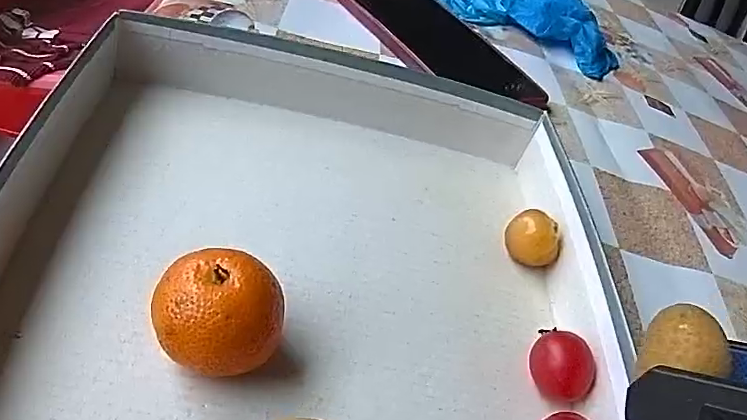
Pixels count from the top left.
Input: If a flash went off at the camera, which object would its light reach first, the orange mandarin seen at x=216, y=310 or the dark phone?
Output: the orange mandarin
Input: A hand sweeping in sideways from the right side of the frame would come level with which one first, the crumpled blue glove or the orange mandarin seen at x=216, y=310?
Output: the crumpled blue glove
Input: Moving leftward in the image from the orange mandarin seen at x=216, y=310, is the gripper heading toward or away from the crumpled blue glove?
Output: away from
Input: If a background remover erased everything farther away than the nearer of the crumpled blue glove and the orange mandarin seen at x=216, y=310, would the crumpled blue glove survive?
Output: no
